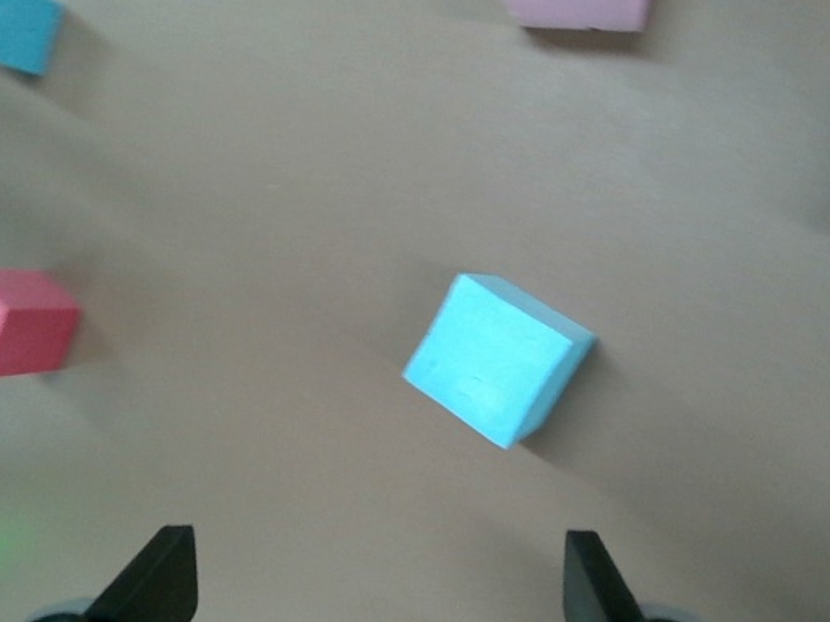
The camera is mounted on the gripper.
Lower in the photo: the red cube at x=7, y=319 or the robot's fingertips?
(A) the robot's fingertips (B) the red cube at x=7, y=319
A
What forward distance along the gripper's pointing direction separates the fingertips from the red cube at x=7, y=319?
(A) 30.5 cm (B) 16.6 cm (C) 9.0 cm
A
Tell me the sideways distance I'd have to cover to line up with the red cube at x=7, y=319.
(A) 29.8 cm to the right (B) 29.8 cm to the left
B
